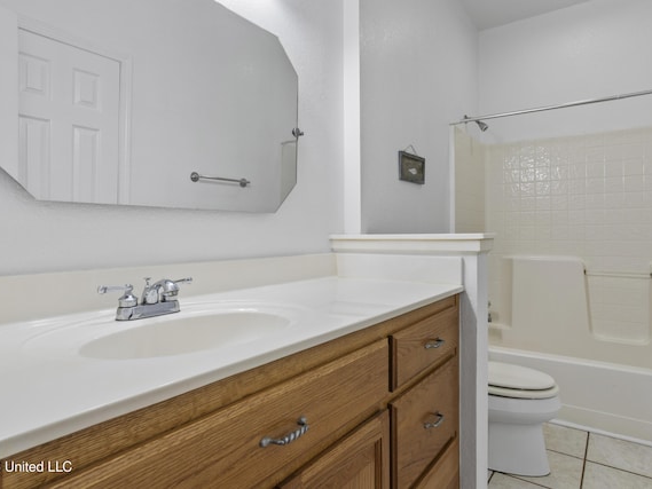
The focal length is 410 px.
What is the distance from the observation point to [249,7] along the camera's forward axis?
4.47 ft

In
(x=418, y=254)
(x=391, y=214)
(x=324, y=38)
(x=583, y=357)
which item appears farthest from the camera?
(x=583, y=357)

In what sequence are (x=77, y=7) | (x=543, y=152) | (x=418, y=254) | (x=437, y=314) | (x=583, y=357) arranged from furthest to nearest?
1. (x=543, y=152)
2. (x=583, y=357)
3. (x=418, y=254)
4. (x=437, y=314)
5. (x=77, y=7)

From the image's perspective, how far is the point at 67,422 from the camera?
0.40 metres

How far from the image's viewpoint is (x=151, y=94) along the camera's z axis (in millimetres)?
1067

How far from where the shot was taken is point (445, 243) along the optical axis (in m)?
1.39

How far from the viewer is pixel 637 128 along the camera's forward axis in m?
2.56

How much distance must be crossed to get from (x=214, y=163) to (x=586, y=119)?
269 centimetres

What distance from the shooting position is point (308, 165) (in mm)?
1633

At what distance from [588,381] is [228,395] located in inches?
86.9

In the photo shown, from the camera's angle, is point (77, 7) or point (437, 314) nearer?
point (77, 7)

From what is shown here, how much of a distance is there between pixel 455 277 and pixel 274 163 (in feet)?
2.43

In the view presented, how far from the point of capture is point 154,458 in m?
0.47

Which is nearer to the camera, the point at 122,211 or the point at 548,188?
the point at 122,211

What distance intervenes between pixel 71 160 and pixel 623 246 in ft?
9.78

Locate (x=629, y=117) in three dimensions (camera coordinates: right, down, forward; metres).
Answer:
(1.99, -0.83, 2.60)

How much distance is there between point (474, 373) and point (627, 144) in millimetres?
2192

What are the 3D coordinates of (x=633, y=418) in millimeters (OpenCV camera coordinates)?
(1522, 862, 1973)

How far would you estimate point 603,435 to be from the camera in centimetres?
202

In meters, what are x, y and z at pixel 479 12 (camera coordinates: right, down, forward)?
(1.11, -1.69, 2.92)

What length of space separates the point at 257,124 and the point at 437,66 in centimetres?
163

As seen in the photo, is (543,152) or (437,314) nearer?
(437,314)

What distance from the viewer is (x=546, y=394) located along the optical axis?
165cm
